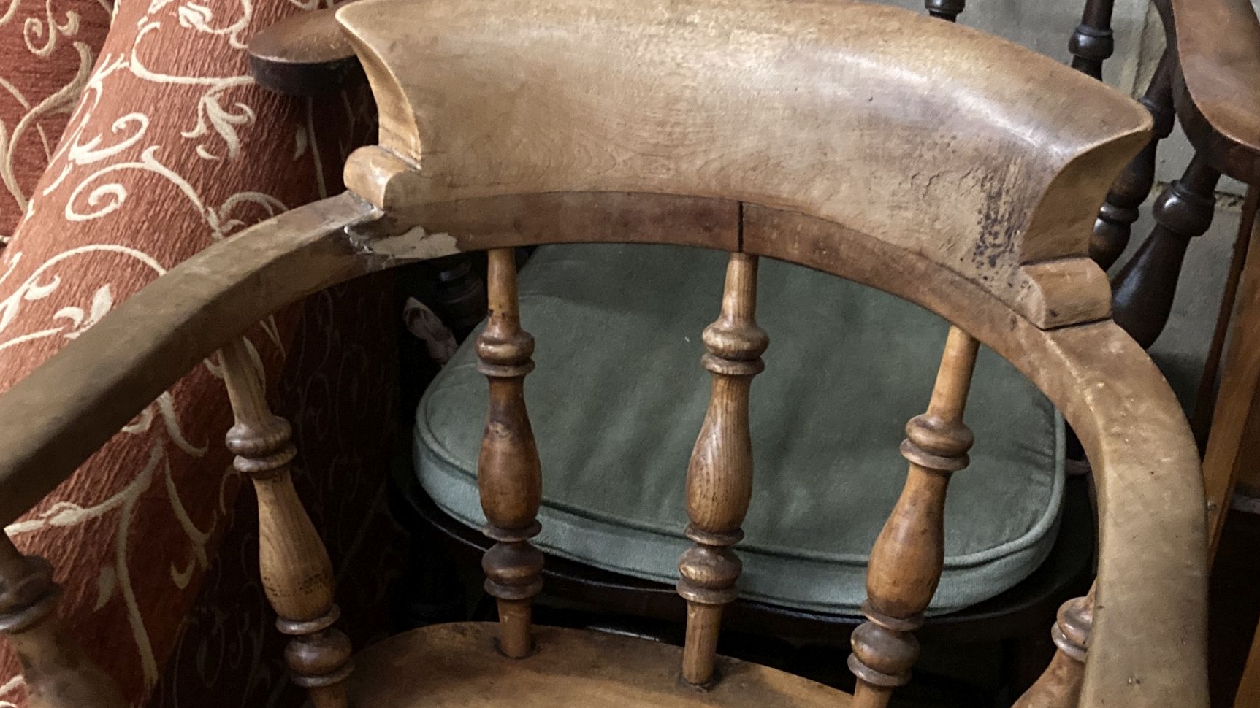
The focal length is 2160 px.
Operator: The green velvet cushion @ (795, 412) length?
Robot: ~0.40 meters
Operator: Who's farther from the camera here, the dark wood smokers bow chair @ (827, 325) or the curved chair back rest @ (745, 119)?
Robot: the dark wood smokers bow chair
